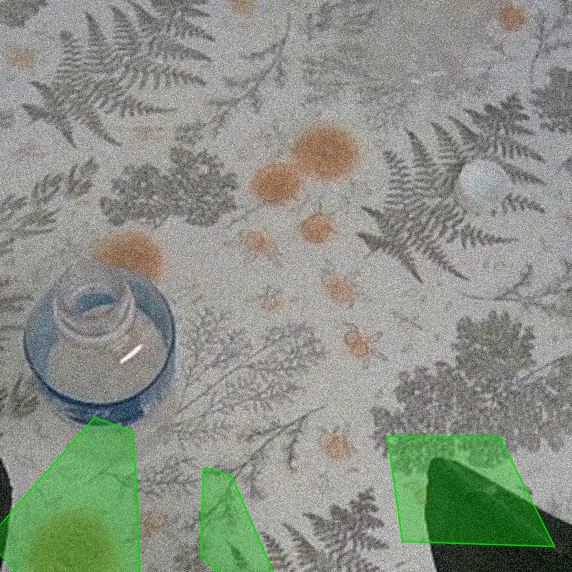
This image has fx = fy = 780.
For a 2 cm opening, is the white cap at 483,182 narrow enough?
nope
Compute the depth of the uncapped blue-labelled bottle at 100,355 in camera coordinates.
approximately 30.6 cm
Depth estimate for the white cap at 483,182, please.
approximately 47.9 cm
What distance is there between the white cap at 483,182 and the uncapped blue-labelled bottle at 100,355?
approximately 29.5 cm
